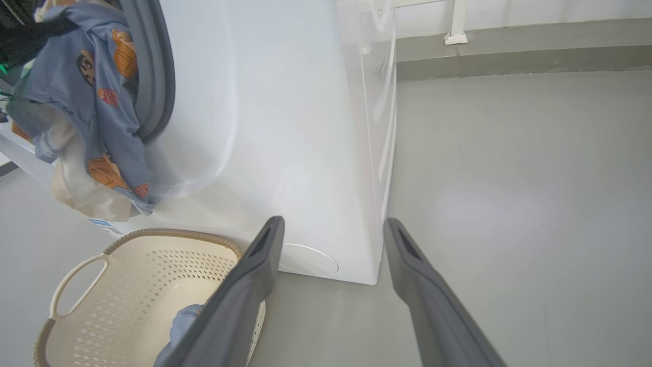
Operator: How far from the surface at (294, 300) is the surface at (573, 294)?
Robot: 40.7 centimetres
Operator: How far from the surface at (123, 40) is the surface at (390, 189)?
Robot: 48.2 centimetres
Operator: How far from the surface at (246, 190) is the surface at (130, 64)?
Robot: 16.6 centimetres
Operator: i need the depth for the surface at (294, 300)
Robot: 42.0 centimetres
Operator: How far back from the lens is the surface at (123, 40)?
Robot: 22.3 centimetres
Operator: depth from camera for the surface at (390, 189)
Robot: 54.6 centimetres
